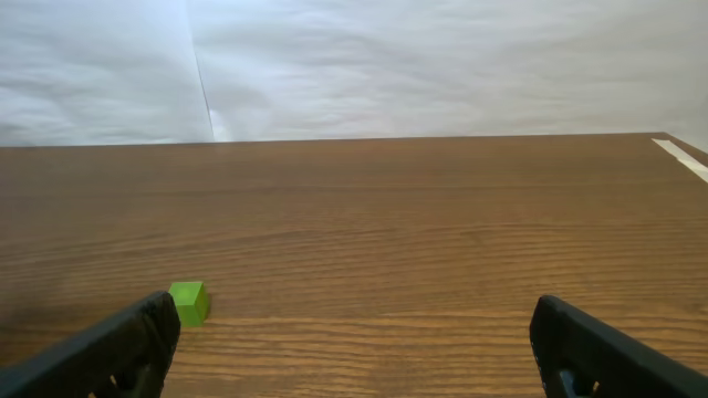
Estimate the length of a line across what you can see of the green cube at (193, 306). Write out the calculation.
Actual span ≈ 3.8 cm
Edges: (184, 282), (200, 325)
Span in the image = √((200 − 184)² + (325 − 282)²) = 46 px
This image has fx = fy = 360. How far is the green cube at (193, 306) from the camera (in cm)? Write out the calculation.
Distance from the camera = focal length × actual span / span in the image = 360 × 3.8 / 46 = 29.7 cm
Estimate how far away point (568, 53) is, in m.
0.568
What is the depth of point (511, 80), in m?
0.590
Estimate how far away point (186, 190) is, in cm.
50.0
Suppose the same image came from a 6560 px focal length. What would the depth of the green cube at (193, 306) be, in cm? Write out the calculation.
Distance from the camera = focal length × actual span / span in the image = 6560 × 3.8 / 46 = 541.9 cm
